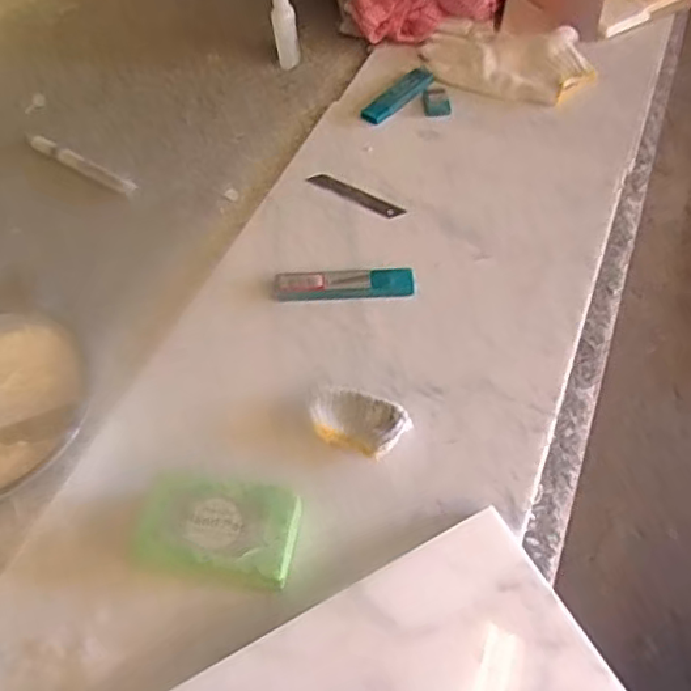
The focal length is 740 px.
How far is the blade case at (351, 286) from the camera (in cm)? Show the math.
Opposite edges: (271, 286), (415, 282)
True size: about 11.7 cm
Size in the image = sqrt((415 - 271)^2 + (286 - 282)^2) = 144 px
Depth = focal length * true size / size in the image = 740 * 11.7 / 144 = 60.1 cm
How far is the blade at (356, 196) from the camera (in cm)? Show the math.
Opposite edges: (311, 176), (400, 215)
True size: about 9.0 cm
Size in the image = sqrt((400 - 311)^2 + (215 - 176)^2) = 97 px
Depth = focal length * true size / size in the image = 740 * 9.0 / 97 = 68.7 cm
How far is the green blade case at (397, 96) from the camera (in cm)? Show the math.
Opposite edges: (364, 121), (429, 71)
True size: about 8.5 cm
Size in the image = sqrt((429 - 364)^2 + (121 - 71)^2) = 82 px
Depth = focal length * true size / size in the image = 740 * 8.5 / 82 = 76.7 cm
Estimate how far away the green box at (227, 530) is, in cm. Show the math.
Opposite edges: (142, 512), (296, 541)
True size: about 9.9 cm
Size in the image = sqrt((296 - 142)^2 + (541 - 512)^2) = 157 px
Depth = focal length * true size / size in the image = 740 * 9.9 / 157 = 46.7 cm
